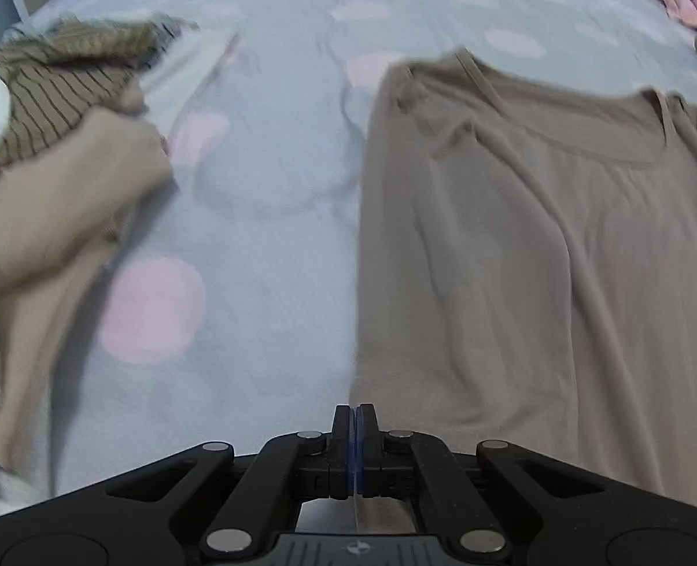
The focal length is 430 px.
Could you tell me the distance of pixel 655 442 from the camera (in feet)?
0.602

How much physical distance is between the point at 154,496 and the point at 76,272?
0.194m

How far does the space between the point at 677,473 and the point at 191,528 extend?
0.802ft

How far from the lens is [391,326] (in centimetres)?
22.2

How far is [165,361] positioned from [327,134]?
7.64 inches

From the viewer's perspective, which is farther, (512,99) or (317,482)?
(512,99)

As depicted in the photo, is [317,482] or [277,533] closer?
[277,533]

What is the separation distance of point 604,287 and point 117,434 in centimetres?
29.2

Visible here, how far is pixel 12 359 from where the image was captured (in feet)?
0.576

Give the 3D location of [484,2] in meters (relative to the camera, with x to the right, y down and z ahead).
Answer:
(0.180, -0.383, 0.479)

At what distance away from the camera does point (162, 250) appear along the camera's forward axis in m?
0.257

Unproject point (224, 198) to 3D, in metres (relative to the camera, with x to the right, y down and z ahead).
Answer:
(-0.082, -0.057, 0.278)

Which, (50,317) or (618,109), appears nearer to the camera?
(50,317)

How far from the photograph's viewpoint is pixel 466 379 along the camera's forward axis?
20.4 cm

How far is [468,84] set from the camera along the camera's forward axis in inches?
13.26

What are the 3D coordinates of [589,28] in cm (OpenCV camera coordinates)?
(33.3, -36.7, 46.6)

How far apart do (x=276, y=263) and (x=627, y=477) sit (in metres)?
0.229

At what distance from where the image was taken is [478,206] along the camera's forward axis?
0.262 m

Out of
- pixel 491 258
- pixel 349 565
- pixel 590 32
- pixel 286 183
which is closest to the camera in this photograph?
pixel 349 565

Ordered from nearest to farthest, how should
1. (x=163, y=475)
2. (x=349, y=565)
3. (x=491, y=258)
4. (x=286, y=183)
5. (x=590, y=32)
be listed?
(x=349, y=565), (x=163, y=475), (x=491, y=258), (x=286, y=183), (x=590, y=32)

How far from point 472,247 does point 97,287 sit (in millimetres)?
232

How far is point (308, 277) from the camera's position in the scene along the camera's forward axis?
0.243 meters

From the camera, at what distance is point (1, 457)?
0.146m
